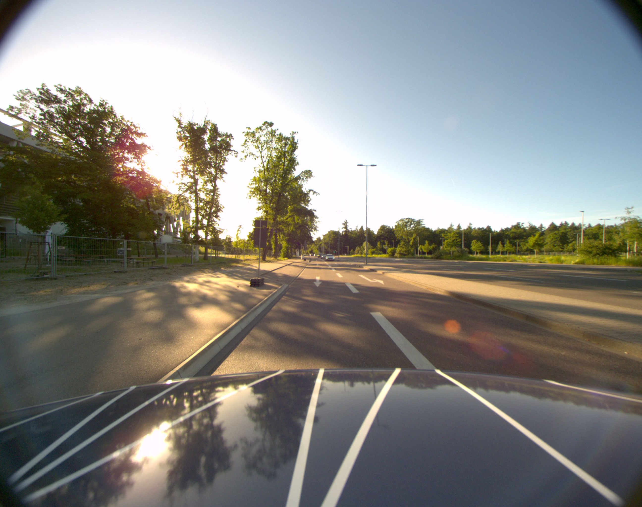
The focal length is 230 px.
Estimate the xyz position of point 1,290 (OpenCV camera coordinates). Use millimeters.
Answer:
(-11339, 1225, 7971)

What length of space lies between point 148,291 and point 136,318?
4.41 m

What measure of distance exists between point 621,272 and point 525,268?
5.10 metres

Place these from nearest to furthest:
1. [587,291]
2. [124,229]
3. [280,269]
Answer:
[587,291], [280,269], [124,229]

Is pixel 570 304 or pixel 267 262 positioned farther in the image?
pixel 267 262

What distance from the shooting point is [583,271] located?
15.9 metres

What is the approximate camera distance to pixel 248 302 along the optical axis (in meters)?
7.23

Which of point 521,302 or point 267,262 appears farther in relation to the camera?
point 267,262

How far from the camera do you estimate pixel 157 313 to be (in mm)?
5798

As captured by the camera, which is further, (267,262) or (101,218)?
(267,262)

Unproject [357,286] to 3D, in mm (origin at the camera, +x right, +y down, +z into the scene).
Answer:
(1751, 1490, 11188)

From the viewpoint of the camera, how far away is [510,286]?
9922 millimetres

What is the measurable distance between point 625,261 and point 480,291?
22.4 metres

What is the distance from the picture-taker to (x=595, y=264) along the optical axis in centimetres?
2069

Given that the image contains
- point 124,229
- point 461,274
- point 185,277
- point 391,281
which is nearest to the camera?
point 391,281

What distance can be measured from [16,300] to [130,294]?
2.63m

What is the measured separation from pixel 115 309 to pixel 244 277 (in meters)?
8.40

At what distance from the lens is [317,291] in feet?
33.6

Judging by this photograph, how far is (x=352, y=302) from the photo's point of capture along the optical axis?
756cm

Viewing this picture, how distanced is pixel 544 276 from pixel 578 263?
49.4 feet

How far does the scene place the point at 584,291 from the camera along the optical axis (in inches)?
336

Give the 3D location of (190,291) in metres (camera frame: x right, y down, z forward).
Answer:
(-5.34, 1.42, 9.16)

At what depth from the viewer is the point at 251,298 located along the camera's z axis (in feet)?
26.0
